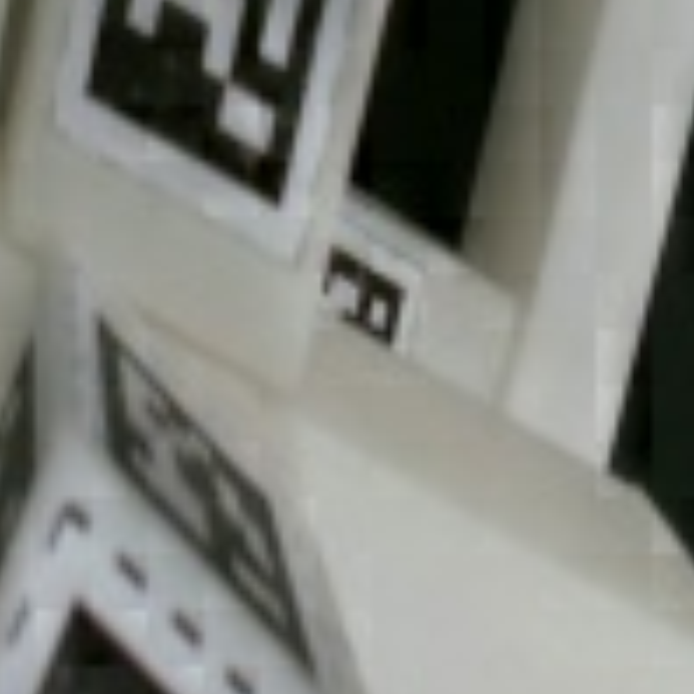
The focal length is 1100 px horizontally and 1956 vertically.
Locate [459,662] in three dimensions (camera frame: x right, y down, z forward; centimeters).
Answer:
(1.2, 1.9, 12.2)

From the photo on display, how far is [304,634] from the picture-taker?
0.090m

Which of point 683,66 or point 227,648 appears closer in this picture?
point 227,648

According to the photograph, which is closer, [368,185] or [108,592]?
[108,592]

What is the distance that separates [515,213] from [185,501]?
13.3cm

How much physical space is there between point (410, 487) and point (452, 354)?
0.084m

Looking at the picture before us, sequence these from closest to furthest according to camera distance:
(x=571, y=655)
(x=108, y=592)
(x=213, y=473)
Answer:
1. (x=108, y=592)
2. (x=213, y=473)
3. (x=571, y=655)

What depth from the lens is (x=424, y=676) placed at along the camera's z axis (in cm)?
12.1

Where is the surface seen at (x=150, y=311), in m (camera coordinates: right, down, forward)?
(-0.019, -0.002, 0.107)

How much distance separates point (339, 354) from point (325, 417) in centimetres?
1.6

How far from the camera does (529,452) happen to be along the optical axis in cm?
14.5

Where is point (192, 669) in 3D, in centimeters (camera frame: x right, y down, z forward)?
(-1.1, 1.3, 8.0)

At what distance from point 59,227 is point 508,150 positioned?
0.129 metres

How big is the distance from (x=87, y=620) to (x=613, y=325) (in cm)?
14.7

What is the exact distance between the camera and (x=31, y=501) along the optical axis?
0.076 m

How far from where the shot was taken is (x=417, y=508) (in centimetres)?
11.8

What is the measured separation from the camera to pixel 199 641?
0.080 metres

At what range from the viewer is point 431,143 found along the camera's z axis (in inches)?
8.64

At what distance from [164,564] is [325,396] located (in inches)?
1.68

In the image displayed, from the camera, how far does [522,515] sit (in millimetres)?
128

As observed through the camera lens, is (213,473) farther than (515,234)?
No

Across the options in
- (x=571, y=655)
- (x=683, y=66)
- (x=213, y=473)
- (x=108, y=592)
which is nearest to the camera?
(x=108, y=592)

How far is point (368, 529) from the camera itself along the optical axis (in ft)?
0.383
